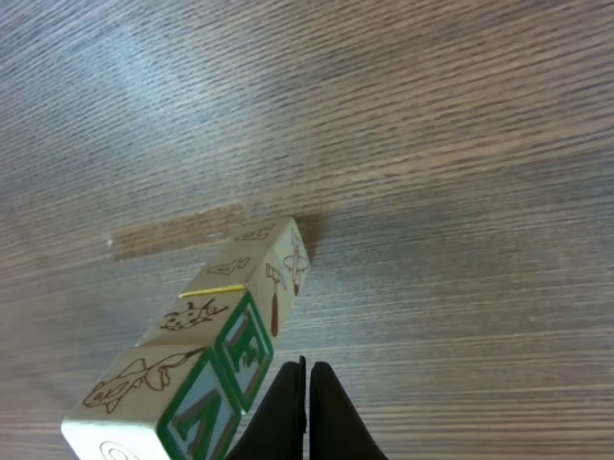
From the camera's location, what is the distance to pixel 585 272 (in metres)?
0.174

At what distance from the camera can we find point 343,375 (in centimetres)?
23.5

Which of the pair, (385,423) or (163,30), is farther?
(385,423)

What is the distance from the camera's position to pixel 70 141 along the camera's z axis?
0.689 feet

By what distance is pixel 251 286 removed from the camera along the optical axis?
14.7 centimetres

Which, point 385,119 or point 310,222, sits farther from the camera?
point 310,222

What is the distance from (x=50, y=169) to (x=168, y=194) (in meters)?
0.070

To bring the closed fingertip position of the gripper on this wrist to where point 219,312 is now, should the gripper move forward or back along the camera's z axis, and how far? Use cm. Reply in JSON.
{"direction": "forward", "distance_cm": 3.9}

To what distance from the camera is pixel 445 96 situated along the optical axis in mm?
158

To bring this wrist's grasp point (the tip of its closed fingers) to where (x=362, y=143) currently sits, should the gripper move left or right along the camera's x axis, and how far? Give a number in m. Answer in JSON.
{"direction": "right", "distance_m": 0.023}

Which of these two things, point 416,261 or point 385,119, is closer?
point 385,119

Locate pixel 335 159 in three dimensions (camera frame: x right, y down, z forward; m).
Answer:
(0.012, -0.031, 0.180)

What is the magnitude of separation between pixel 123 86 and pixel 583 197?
20.2 cm

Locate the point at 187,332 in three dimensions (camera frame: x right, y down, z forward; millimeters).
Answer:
(-37, 32, 127)

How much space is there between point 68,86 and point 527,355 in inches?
10.08

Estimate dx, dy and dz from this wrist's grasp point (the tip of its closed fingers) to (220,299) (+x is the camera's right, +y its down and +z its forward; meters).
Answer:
(-0.029, -0.011, 0.047)

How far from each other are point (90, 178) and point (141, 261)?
0.052 m

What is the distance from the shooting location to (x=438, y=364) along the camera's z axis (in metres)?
0.216

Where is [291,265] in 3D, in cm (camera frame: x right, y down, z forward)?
(-0.7, 1.6, 18.4)

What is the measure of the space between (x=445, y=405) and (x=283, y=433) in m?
0.194

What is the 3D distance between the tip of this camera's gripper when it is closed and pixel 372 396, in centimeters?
15.9

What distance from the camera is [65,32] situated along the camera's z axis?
18.4 cm

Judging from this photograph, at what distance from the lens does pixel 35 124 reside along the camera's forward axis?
0.211 meters

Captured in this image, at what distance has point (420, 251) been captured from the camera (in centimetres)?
18.9

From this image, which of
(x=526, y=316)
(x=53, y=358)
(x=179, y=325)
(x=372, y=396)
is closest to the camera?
(x=179, y=325)

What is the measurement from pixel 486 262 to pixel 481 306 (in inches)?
0.94

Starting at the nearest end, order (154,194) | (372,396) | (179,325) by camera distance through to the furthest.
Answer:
(179,325) < (154,194) < (372,396)
